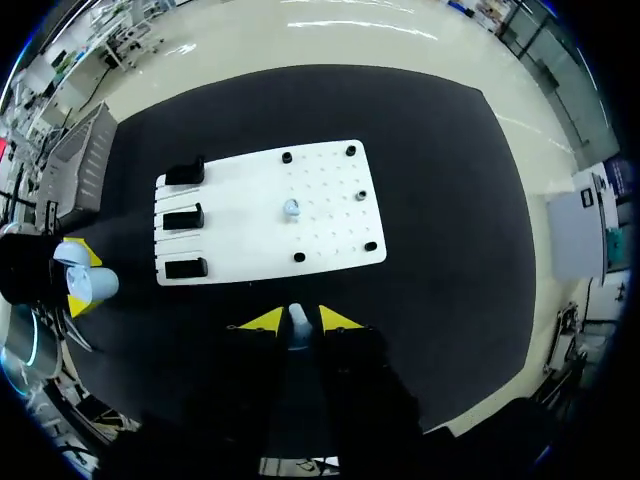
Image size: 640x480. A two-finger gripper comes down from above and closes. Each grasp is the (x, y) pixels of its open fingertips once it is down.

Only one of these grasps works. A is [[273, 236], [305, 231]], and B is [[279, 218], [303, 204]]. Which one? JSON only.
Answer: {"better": "B", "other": "misses"}

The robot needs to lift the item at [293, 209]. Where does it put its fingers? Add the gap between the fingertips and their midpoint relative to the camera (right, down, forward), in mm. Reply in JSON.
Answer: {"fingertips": [[278, 220], [306, 205]], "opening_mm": 35, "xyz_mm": [-17, -23, 236]}

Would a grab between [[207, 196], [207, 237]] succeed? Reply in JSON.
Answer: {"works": true}

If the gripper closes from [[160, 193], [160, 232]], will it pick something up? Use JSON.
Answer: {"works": false, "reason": "misses"}

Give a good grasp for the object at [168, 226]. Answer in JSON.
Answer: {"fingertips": [[187, 205], [189, 238]]}

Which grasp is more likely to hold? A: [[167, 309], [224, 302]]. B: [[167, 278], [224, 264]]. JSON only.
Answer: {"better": "B", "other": "misses"}

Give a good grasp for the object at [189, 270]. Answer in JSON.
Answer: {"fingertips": [[191, 252], [194, 287]]}

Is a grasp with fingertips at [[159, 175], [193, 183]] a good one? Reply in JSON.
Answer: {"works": false, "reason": "finger_hits_object"}

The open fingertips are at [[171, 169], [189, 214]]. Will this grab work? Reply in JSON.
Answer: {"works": false, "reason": "blocked"}

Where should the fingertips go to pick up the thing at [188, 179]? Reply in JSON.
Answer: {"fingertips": [[189, 194], [190, 162]]}

